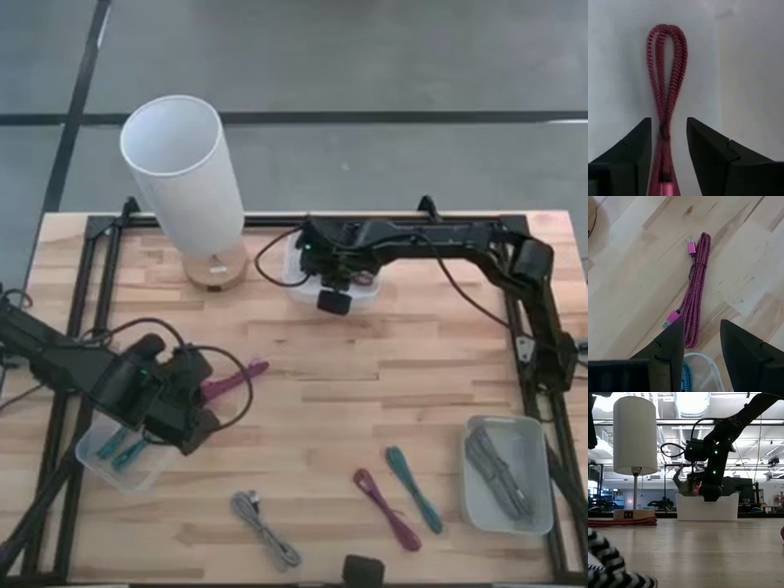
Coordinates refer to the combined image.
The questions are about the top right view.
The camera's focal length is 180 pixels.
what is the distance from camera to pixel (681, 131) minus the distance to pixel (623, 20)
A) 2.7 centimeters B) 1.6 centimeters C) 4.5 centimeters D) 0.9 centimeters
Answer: A
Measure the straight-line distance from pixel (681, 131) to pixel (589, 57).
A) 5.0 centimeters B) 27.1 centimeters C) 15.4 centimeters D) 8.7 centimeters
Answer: D
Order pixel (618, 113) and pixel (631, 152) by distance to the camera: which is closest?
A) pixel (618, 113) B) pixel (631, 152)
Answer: B
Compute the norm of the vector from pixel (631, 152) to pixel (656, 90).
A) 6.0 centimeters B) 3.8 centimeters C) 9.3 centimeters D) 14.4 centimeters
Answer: A
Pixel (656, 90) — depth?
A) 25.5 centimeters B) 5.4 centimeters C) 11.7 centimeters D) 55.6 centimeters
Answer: C
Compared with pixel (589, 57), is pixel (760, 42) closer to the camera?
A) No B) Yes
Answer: A
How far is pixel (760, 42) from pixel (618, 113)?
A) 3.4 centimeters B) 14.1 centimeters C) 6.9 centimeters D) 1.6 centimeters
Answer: B
